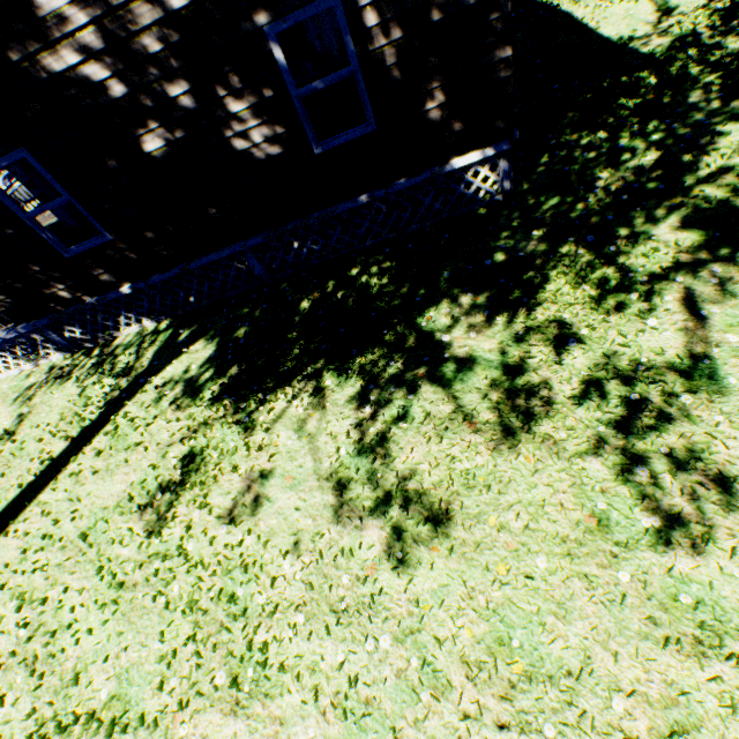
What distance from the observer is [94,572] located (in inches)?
194

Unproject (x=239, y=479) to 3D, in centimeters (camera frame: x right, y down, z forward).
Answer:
(-178, 151, 507)

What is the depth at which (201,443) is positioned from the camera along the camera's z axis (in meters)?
5.69

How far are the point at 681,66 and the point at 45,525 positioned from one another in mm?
14573

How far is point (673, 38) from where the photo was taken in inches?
334

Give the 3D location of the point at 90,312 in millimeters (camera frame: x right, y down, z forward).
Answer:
(-5993, -1228, 7941)

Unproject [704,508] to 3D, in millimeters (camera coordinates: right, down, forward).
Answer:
(2984, 1238, 3287)

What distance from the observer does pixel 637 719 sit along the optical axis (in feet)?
8.84

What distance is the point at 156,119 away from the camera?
17.6 ft

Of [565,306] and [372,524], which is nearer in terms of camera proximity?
[372,524]

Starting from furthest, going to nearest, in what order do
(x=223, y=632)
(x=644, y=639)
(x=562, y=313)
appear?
(x=562, y=313)
(x=223, y=632)
(x=644, y=639)

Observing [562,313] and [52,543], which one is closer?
[562,313]

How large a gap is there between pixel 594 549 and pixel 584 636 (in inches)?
27.3

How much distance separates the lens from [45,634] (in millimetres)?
4594

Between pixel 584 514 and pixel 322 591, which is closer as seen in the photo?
pixel 584 514

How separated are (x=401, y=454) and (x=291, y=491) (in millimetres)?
1485

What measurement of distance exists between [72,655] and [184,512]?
6.08ft

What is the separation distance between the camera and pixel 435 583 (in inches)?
142

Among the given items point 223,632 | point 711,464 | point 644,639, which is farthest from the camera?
point 223,632

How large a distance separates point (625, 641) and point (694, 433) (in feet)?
6.76

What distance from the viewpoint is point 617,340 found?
4512 millimetres

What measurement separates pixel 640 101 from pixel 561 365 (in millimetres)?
6811

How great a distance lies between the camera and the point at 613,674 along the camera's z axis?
2.82 metres
